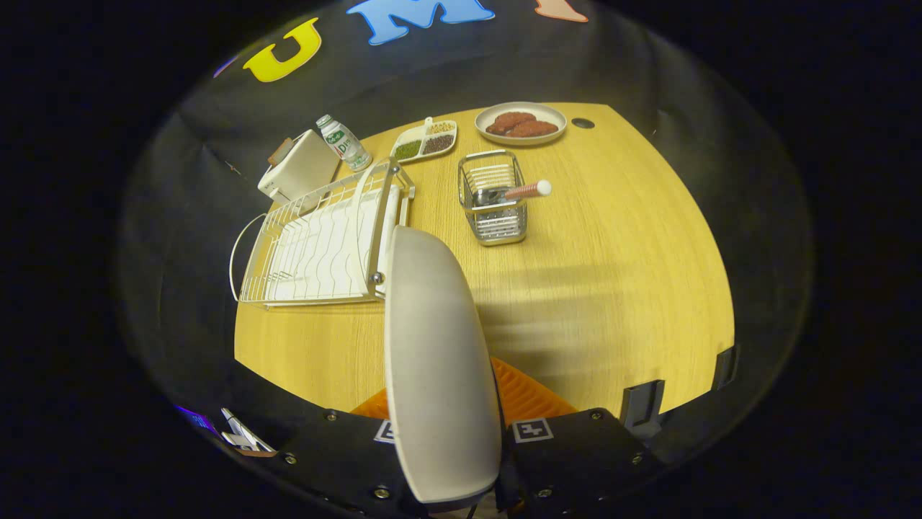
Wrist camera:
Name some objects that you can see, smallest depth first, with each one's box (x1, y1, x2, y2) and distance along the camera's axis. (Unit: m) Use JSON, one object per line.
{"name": "brush with pink handle", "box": [503, 179, 552, 200], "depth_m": 0.177}
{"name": "white green bottle", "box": [317, 115, 372, 172], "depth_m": 0.372}
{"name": "brown food item", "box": [506, 120, 559, 138], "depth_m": 0.386}
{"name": "white dish rack", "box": [228, 157, 415, 307], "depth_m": 0.396}
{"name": "brown food item", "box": [486, 112, 536, 135], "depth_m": 0.409}
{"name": "white divided dish", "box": [264, 185, 400, 306], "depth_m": 0.413}
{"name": "white box", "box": [258, 130, 340, 204], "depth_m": 0.422}
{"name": "white divided dish", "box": [390, 117, 457, 164], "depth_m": 0.474}

